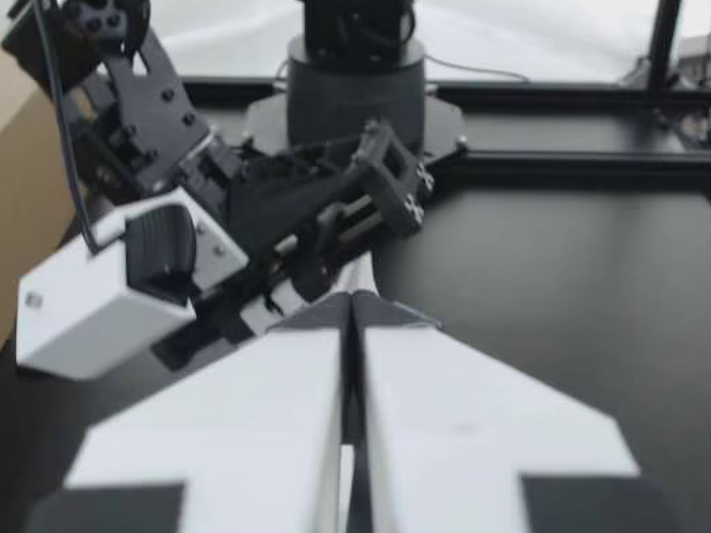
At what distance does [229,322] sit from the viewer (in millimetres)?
361

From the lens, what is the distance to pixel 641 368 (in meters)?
0.543

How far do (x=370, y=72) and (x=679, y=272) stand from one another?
287 mm

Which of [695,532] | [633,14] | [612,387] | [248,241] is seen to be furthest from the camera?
[633,14]

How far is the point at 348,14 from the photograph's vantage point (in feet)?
2.142

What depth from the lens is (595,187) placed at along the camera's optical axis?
73.6cm

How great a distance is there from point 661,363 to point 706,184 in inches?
10.18

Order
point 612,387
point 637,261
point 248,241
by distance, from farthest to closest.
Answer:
1. point 637,261
2. point 612,387
3. point 248,241

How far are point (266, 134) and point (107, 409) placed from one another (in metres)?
0.328

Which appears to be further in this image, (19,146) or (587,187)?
(587,187)

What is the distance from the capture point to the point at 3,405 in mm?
512

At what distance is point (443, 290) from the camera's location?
2.004ft

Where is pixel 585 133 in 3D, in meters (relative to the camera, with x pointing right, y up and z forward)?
(0.220, 0.128, 0.826)

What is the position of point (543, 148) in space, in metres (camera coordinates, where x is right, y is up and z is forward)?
(0.174, 0.110, 0.799)

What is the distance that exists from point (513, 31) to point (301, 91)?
15.19 inches

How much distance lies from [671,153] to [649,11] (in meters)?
0.248

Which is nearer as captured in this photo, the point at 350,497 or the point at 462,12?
the point at 350,497

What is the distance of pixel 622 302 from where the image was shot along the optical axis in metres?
0.600

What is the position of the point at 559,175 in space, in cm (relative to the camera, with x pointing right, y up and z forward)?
(17.8, 8.0, 75.3)

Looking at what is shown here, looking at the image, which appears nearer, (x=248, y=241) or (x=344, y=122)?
(x=248, y=241)

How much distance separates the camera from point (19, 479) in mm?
466

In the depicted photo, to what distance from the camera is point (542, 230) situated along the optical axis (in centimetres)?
67.9

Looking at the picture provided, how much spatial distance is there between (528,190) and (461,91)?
192 mm
